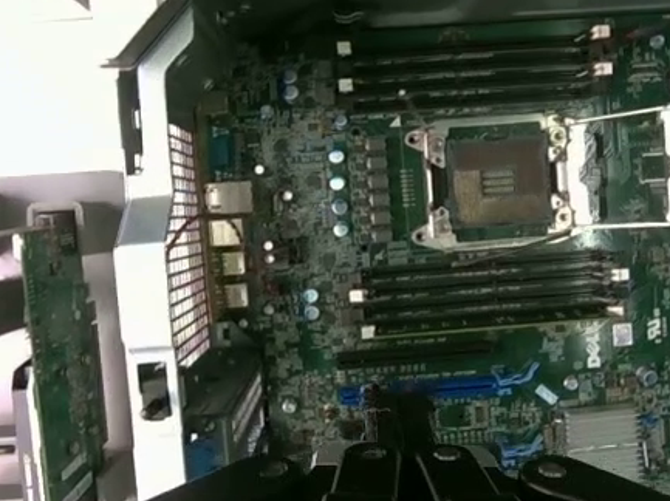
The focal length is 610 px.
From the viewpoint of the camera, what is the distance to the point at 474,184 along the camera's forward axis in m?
0.34

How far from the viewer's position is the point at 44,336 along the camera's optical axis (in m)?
0.30

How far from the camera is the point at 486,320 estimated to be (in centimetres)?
34.7

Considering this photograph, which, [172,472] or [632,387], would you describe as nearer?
[172,472]

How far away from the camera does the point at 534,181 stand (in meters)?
0.34

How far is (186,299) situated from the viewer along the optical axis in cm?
28.2

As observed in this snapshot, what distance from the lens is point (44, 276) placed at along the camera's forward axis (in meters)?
0.30

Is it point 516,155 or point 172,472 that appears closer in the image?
point 172,472

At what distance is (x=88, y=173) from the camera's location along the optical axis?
0.37 meters

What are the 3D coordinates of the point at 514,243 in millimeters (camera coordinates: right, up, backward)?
(104, 4, -347)

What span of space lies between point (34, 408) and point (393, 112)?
0.24 m

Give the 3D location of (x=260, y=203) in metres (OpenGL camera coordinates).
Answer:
(-0.042, 0.027, -0.350)

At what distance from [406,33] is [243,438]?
23.5cm

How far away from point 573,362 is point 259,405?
0.18 meters

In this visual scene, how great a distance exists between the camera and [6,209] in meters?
0.37

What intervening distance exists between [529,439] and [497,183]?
15.1 centimetres

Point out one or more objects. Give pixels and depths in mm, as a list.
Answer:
- CPU socket (497, 177): 344 mm
- motherboard (321, 240): 351 mm
- gpu (64, 364): 319 mm
